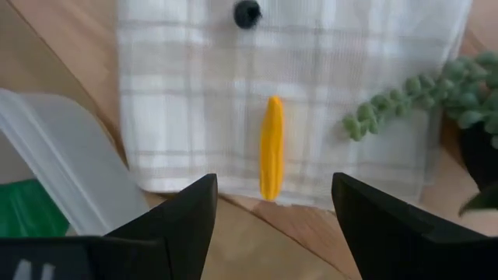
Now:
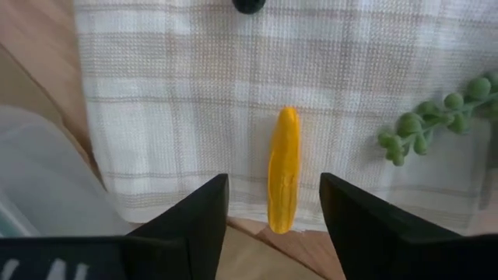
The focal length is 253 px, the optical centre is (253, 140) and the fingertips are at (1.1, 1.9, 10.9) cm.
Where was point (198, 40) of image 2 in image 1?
[208, 48]
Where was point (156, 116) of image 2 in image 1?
[175, 105]
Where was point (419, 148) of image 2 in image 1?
[373, 128]
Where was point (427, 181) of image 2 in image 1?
[384, 158]
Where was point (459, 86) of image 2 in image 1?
[400, 83]
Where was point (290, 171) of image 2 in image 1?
[277, 146]
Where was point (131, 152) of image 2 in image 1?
[154, 134]
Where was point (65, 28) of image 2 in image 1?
[96, 33]
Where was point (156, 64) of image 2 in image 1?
[176, 66]
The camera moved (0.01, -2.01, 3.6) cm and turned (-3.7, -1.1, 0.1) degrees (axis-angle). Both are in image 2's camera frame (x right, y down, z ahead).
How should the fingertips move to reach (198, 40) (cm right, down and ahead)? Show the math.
Match in image 1: (208, 48)
Lens distortion: small
Corrected for the turn = (208, 48) rotated by (3.7, 1.1, -0.1) degrees = (212, 29)
Shift in x = 212 − 198 = 14 px
Pixels from centre = 212 − 253 = -41 px
Depth = (focal length × move right − pixels from centre × move ahead) ÷ shift = (253 × 0.01 − (-41) × 3.6) ÷ 14 = (2.53 − (-147.6)) ÷ 14 = 150.13 ÷ 14 = 10.7 cm
Right of the camera = (x − centre x) × depth ÷ focal length = (198 − 253) × 10.7 ÷ 253 = -2.3 cm
Down from the camera = (y − centre y) × depth ÷ focal length = (40 − 140) × 10.7 ÷ 253 = -4.2 cm
From the fingertips = (right, down, depth) − fingertips = (-2.3, -4.2, 10.7) − (1.1, 1.9, 10.9) = (-3.4, -6.1, -0.2) cm
If I closed now, would that point be between the fingertips? no
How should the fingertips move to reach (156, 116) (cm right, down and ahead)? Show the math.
Match in image 1: (175, 105)
Lens distortion: small
Corrected for the turn = (175, 105) rotated by (3.7, 1.1, -0.1) degrees = (179, 89)
Shift in y = 89 − 116 = -27 px
Pixels from centre = 89 − 140 = -51 px
Depth = (focal length × move down − pixels from centre × move ahead) ÷ shift = (253 × (-2.01) − (-51) × 3.6) ÷ (-27) = (-508.53 − (-183.6)) ÷ (-27) = -324.93 ÷ (-27) = 12.0 cm
Right of the camera = (x − centre x) × depth ÷ focal length = (156 − 253) × 12.0 ÷ 253 = -4.6 cm
Down from the camera = (y − centre y) × depth ÷ focal length = (116 − 140) × 12.0 ÷ 253 = -1.1 cm
From the fingertips = (right, down, depth) − fingertips = (-4.6, -1.1, 12.0) − (1.1, 1.9, 10.9) = (-5.7, -3.0, 1.1) cm
If I closed now, would that point be between the fingertips? no
